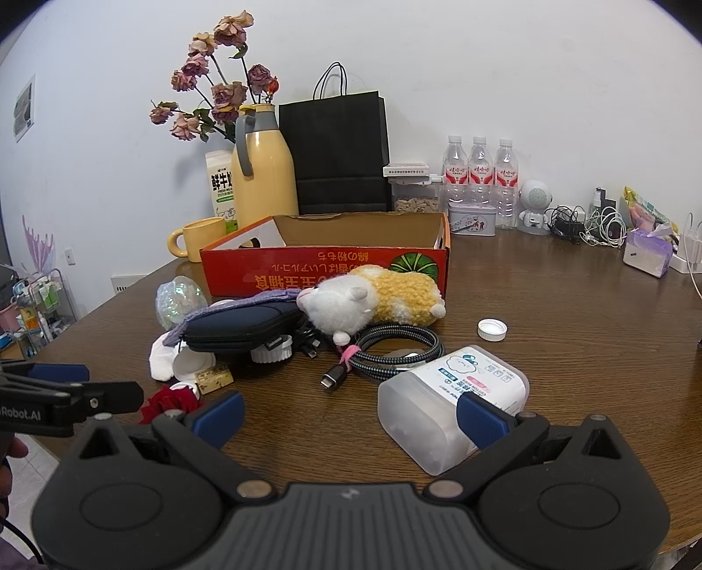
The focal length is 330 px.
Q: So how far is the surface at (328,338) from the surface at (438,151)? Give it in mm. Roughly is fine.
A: 641 mm.
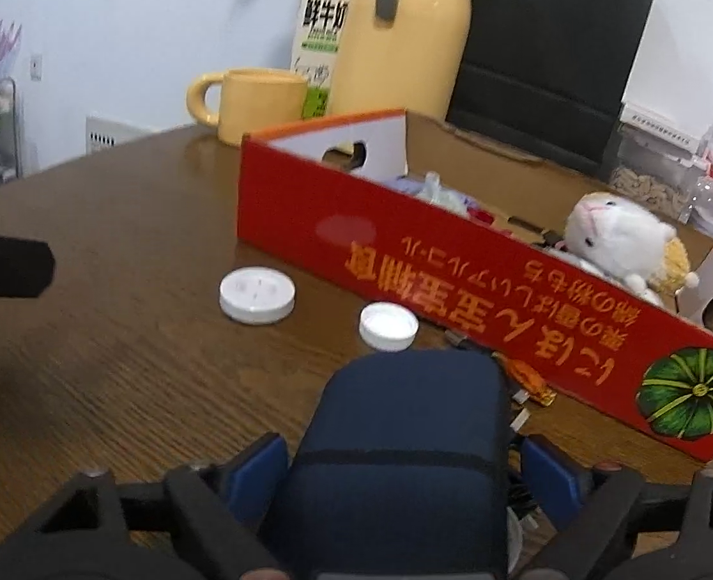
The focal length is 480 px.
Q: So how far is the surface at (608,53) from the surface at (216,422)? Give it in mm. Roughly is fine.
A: 557 mm.
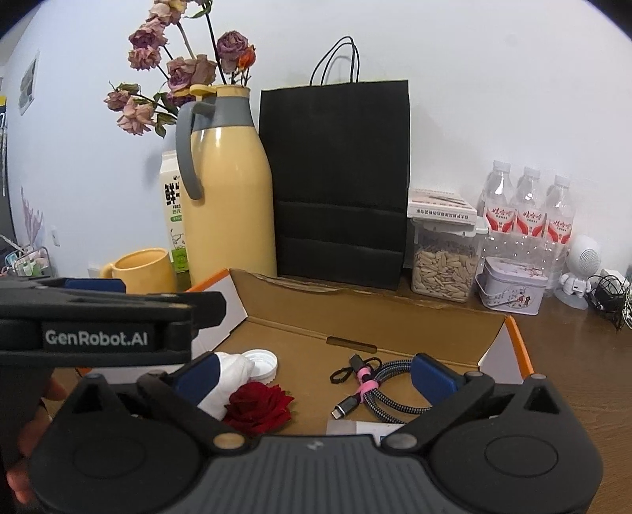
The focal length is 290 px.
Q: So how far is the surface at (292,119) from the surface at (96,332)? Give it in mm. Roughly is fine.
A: 453 mm.
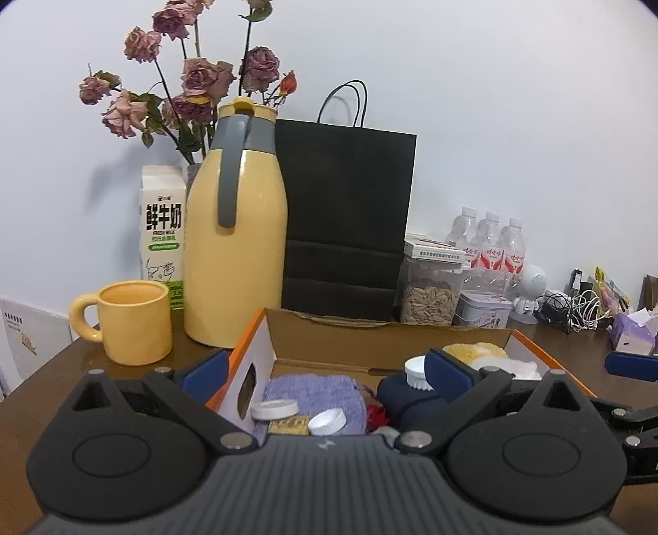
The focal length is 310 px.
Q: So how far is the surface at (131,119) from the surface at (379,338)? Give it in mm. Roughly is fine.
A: 455 mm.
